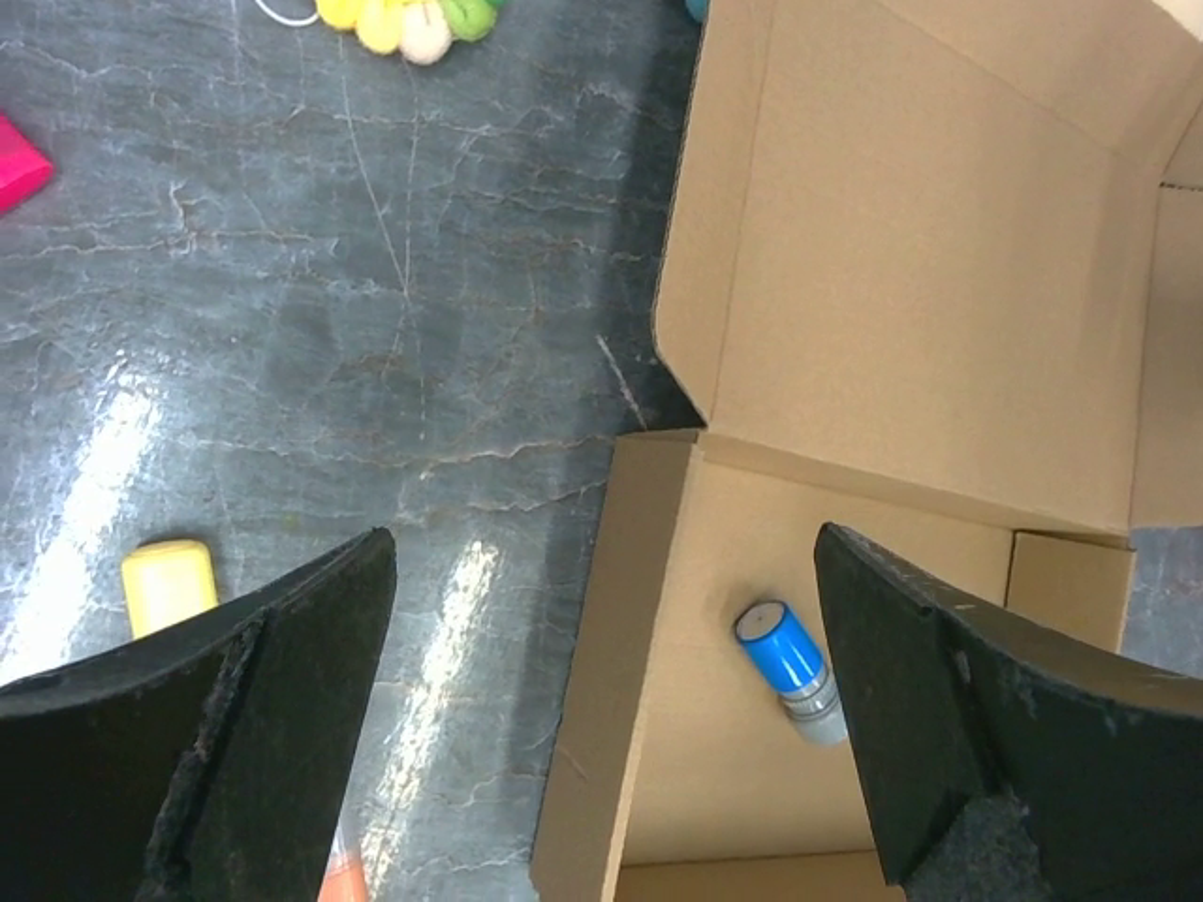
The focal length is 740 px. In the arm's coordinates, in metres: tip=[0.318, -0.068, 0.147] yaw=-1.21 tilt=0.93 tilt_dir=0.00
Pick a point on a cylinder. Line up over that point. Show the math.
Cylinder: at (786, 668)
Spot straight below the gripper: (446, 495)
Gap right in the picture ≈ 0.137 m
Gap up in the picture ≈ -0.078 m
Picture right, in the arm's axes = (cos(yaw), sin(yaw)) = (cos(-1.21), sin(-1.21)) = (0.353, -0.936)
Picture up, in the arm's axes = (-sin(yaw), cos(yaw)) = (0.936, 0.353)
Move = gap right × picture right + gap up × picture up = 0.137 × (0.353, -0.936) + (-0.078) × (0.936, 0.353) = (-0.025, -0.156) m
Goal = tip + move = (0.318, -0.068) + (-0.025, -0.156) = (0.293, -0.224) m
Length of the move = √((-0.025)² + (-0.156)²) = 0.158 m
Already lined up (within 0.02 m)? 0.158 ≥ 0.02, so no
